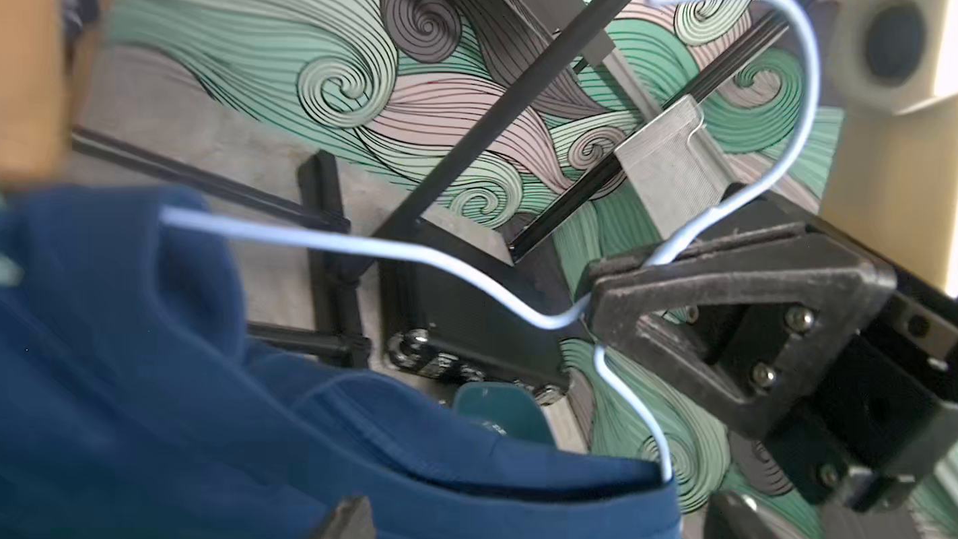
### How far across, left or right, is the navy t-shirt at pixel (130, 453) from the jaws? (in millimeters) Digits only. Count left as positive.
104

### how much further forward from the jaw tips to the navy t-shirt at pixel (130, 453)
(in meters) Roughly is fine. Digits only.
0.02

